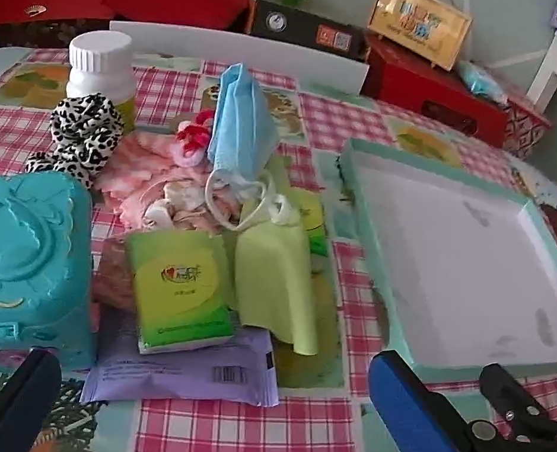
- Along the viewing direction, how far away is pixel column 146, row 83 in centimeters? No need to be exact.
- 38 centimetres
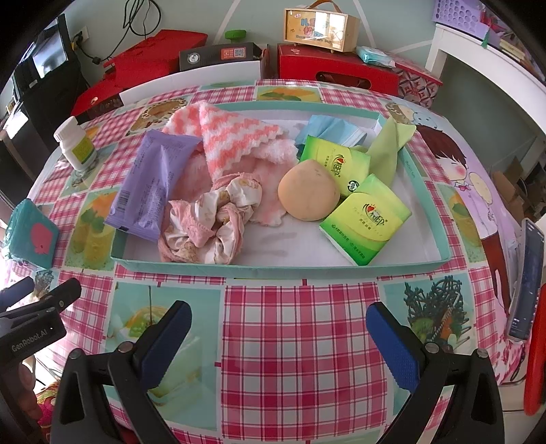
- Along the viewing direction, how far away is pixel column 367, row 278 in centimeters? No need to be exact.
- 16 centimetres
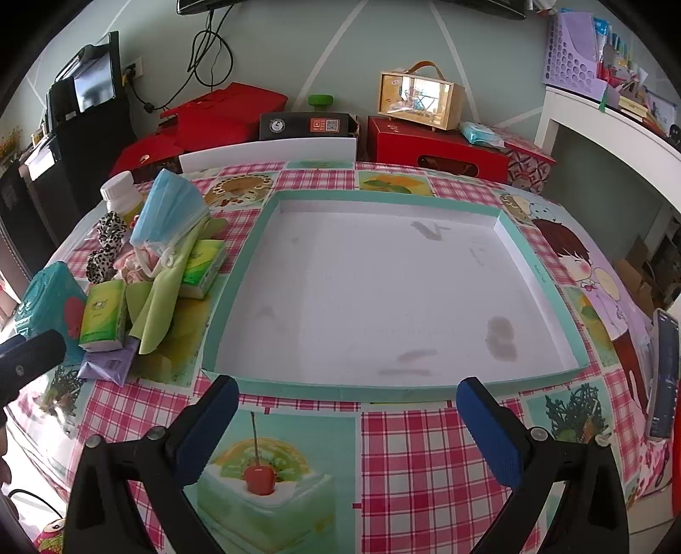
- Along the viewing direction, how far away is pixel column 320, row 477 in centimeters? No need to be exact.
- 13 centimetres
